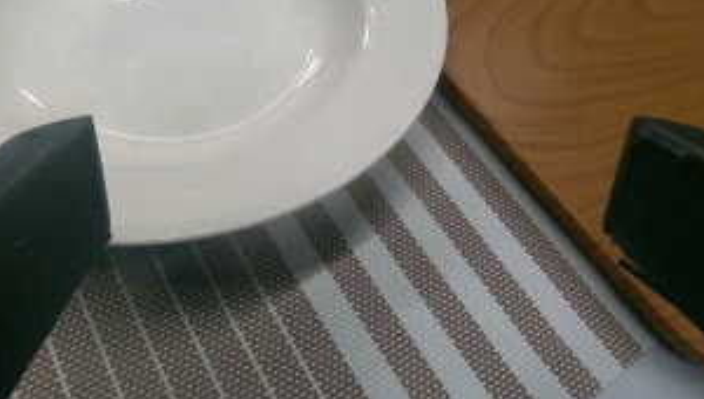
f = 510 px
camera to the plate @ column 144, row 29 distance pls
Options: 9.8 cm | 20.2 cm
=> 20.2 cm
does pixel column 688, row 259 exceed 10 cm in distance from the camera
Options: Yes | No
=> No
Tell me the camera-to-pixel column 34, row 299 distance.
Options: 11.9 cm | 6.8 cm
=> 6.8 cm
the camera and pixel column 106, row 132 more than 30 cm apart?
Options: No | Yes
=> No
